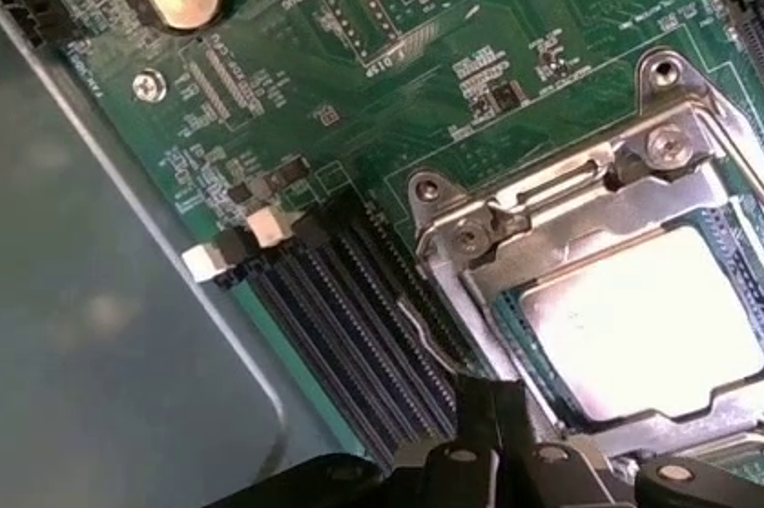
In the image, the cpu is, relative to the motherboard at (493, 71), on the right.
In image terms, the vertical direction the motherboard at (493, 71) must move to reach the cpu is down.
